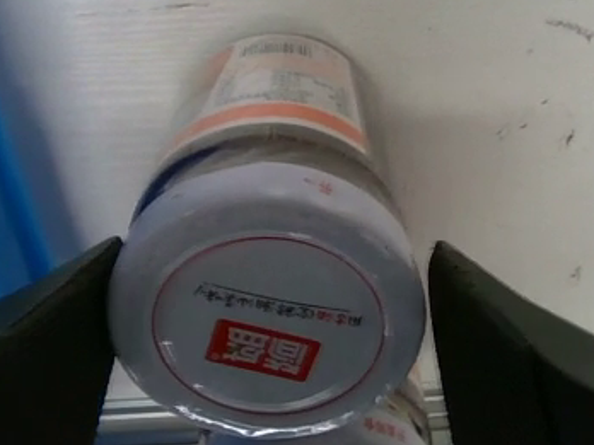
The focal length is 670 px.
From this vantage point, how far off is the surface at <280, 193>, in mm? 115
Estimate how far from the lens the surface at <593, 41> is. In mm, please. 195
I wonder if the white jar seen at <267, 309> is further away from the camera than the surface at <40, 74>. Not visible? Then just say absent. no
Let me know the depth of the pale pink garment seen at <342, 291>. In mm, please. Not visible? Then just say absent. absent
